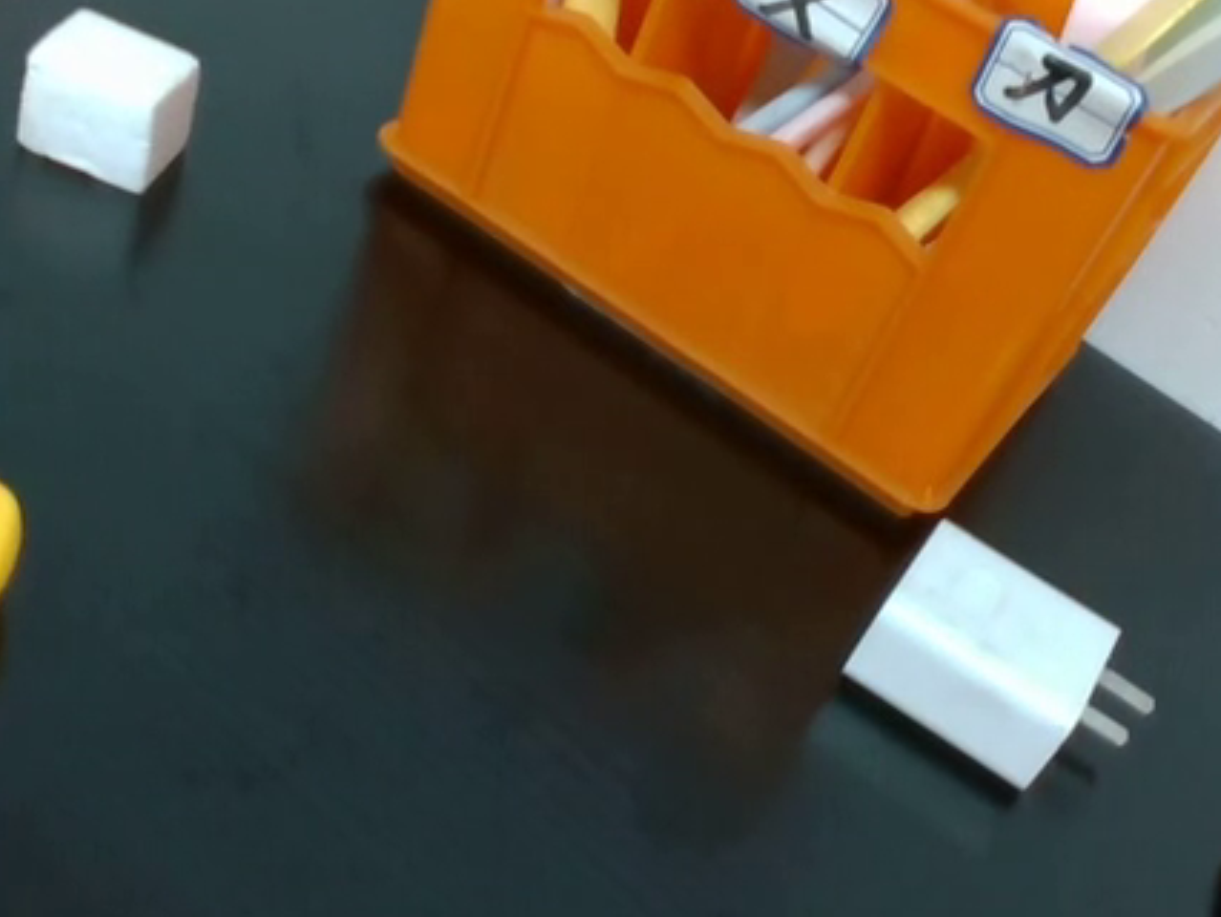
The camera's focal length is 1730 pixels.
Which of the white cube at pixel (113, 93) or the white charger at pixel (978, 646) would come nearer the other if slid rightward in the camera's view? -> the white cube
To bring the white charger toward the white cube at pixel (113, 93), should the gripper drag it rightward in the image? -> no
